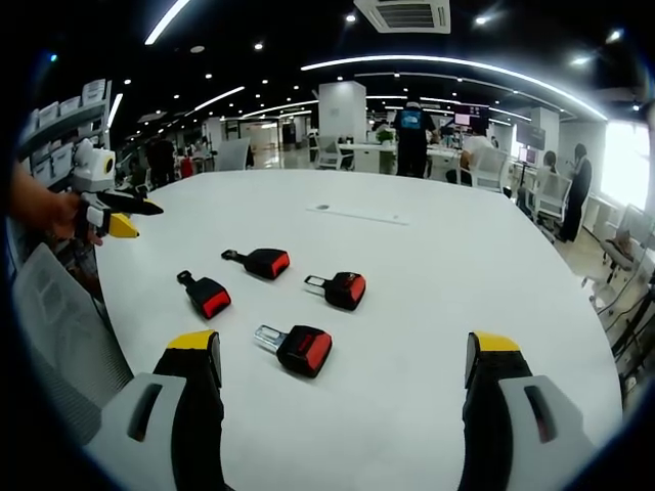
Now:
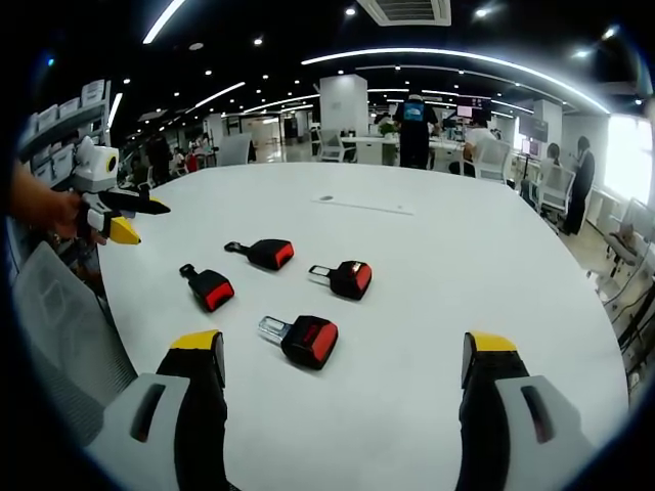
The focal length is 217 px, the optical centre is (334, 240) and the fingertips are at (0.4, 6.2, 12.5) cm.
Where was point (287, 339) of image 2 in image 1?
[282, 348]
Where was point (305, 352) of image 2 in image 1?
[299, 360]
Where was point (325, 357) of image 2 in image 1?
[320, 366]
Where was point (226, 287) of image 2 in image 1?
[223, 296]
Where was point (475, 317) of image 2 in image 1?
[469, 324]
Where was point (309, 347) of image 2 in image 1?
[304, 356]
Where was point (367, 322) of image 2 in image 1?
[362, 332]
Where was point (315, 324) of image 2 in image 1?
[310, 334]
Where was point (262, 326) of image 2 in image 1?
[258, 335]
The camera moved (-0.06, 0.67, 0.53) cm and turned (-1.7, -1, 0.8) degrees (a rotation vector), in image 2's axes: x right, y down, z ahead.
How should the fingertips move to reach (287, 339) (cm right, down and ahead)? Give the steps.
Same point in image 1: (282, 348)
Lens distortion: too large to triangulate
Estimated depth ~ 20.6 cm
Right of the camera ~ -4.9 cm
Down from the camera ~ 10.2 cm
From the fingertips = (right, down, depth) - fingertips = (-4.9, 10.2, 20.6) - (0.4, 6.2, 12.5) = (-5.3, 4.0, 8.1) cm
Would the fingertips close on that exact spot? no
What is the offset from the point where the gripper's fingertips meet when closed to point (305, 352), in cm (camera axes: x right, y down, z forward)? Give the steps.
Same point in image 1: (299, 360)
Lens distortion: too large to triangulate
Estimated depth ~ 19.0 cm
Right of the camera ~ -2.8 cm
Down from the camera ~ 10.8 cm
From the fingertips = (right, down, depth) - fingertips = (-2.8, 10.8, 19.0) - (0.4, 6.2, 12.5) = (-3.2, 4.6, 6.5) cm
Would the fingertips close on that exact spot? no
